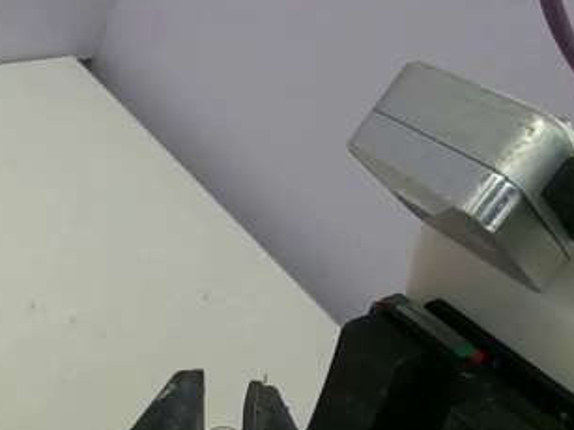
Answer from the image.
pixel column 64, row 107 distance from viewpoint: 835 mm
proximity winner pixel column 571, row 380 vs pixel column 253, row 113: pixel column 571, row 380
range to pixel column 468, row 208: 139 mm
